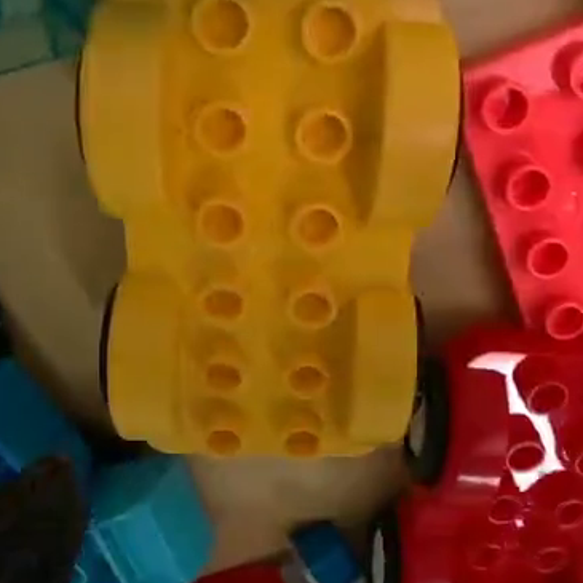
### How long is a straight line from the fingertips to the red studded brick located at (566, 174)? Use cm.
7.2 cm

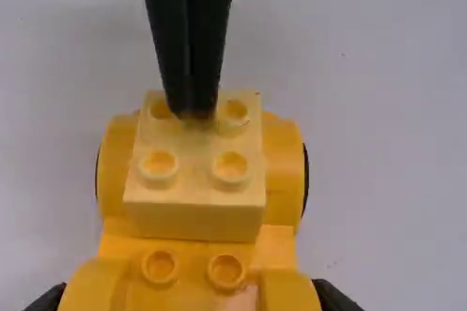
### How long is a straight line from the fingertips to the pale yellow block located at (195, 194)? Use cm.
3.0 cm

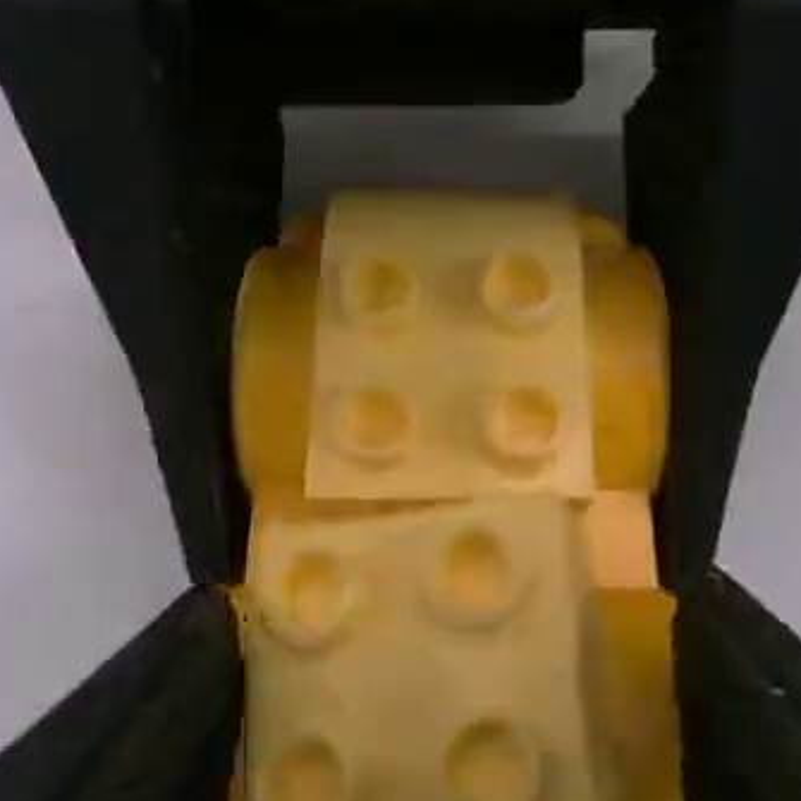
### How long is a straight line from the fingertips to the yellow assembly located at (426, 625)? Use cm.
0.9 cm

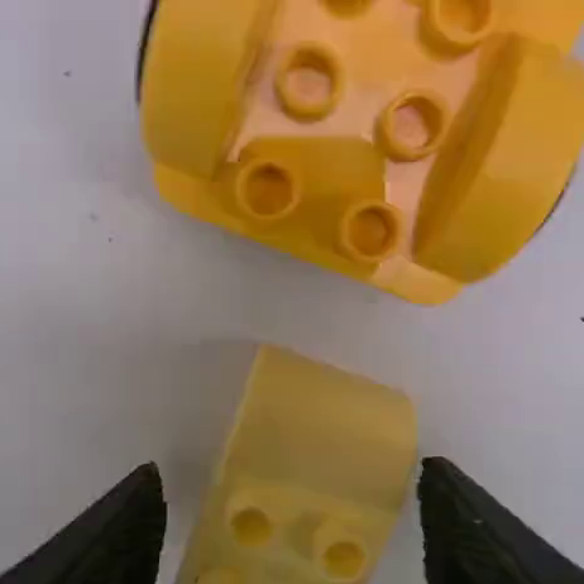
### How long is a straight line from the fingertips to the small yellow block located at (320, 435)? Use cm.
1.6 cm

